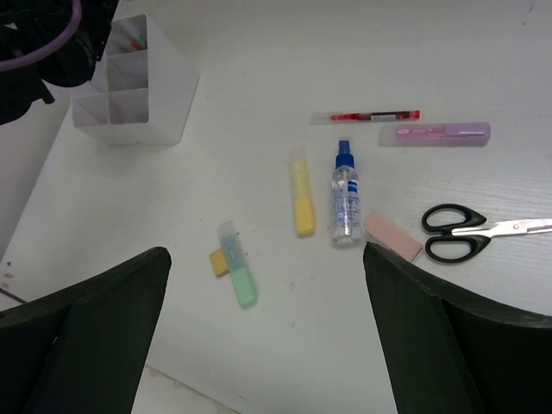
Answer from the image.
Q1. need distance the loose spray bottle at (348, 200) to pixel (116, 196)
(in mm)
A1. ~419 mm.

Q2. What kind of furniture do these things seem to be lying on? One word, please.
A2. table

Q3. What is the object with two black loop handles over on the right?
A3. a pair of scissors

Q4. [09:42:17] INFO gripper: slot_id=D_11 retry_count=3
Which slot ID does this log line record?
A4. D_11

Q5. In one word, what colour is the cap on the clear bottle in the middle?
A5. blue

